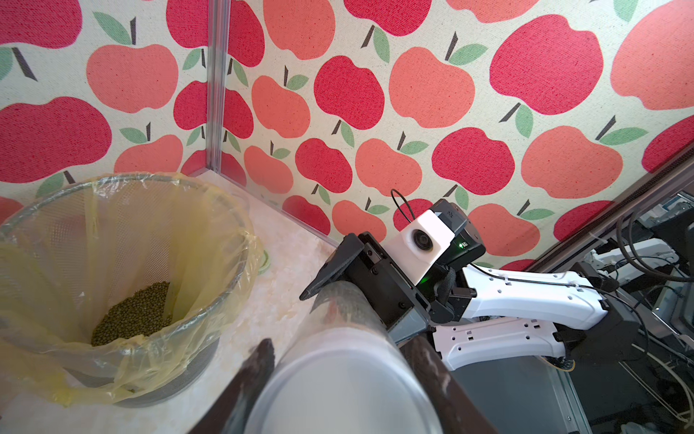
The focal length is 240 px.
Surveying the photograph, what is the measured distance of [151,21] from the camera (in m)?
0.498

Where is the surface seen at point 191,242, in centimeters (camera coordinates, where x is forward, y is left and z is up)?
(38.3, 23.8, -4.4)

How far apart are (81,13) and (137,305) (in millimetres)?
471

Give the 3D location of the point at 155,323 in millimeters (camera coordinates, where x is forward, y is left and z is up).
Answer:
(427, 330, -183)

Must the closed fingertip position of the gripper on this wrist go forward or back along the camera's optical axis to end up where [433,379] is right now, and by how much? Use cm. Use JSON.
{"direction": "back", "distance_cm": 2.2}

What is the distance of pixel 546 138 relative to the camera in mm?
514

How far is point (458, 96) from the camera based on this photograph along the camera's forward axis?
1.726 feet

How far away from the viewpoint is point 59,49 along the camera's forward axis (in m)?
0.396

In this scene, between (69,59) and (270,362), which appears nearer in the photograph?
(270,362)

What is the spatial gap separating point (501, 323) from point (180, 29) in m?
0.885

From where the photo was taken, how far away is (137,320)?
42.1 centimetres

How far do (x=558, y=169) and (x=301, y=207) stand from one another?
0.688 metres

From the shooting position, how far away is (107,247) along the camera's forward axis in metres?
0.352

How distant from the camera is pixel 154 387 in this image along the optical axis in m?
0.268

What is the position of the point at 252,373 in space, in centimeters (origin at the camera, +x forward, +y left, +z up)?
(7.5, 2.8, -4.6)

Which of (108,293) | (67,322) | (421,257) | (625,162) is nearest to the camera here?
(421,257)

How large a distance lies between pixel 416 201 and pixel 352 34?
412mm

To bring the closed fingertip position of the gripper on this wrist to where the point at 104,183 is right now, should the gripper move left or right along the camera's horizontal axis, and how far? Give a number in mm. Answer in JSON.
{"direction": "left", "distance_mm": 311}

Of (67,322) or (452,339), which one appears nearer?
(67,322)

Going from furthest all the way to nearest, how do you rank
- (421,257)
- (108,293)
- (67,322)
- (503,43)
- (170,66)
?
(170,66) → (503,43) → (108,293) → (67,322) → (421,257)

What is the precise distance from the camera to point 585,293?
13.55 inches

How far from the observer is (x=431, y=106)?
0.553 meters

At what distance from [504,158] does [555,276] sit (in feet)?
0.917

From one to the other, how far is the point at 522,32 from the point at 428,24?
0.556 ft

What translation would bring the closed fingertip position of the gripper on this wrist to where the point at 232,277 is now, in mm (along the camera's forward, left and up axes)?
(199, 133, -24)

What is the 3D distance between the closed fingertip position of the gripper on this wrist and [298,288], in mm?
553

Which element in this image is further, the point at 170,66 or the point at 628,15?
the point at 170,66
